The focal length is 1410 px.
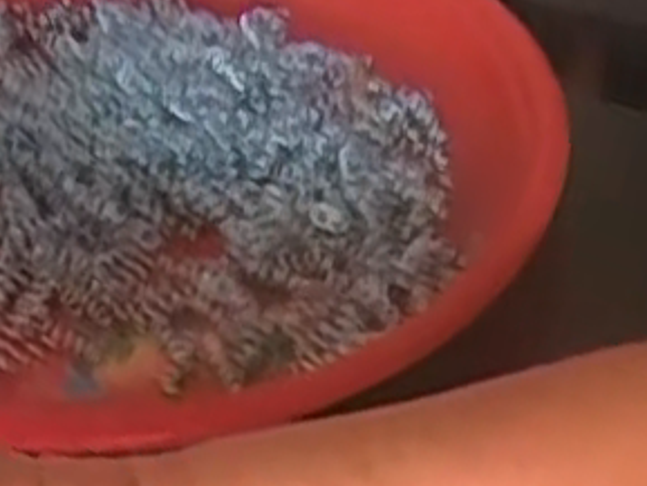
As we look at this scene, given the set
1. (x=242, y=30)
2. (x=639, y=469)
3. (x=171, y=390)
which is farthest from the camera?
(x=242, y=30)

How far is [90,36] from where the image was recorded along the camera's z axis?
0.467 meters

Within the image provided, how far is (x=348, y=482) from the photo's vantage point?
24.9cm

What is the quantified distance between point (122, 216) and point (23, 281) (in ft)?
0.111

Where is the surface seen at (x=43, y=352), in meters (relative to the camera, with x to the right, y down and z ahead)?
(-0.076, 0.030, 0.388)

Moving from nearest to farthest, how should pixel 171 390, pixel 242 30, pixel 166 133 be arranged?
pixel 171 390
pixel 166 133
pixel 242 30

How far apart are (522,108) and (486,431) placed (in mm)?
169

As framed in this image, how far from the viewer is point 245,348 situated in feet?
1.259

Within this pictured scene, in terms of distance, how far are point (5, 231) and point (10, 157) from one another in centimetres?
2.9

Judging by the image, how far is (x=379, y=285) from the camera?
15.34 inches

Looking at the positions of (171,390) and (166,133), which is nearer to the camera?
(171,390)

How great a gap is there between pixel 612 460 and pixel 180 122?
19.9cm

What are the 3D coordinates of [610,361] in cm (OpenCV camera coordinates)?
(6.2, 2.6, 30.4)

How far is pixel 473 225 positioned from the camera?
414 millimetres

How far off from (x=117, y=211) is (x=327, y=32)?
12.7cm

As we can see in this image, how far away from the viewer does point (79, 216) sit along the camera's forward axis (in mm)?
414

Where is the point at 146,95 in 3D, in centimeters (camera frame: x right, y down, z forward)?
(-5.4, -4.5, 43.3)

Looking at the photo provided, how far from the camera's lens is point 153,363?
0.384 m

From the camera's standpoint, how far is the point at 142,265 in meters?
0.406

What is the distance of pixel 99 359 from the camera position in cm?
38.6

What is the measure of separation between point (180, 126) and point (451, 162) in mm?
83

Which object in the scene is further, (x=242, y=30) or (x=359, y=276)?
(x=242, y=30)

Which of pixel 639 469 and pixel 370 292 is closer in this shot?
pixel 639 469
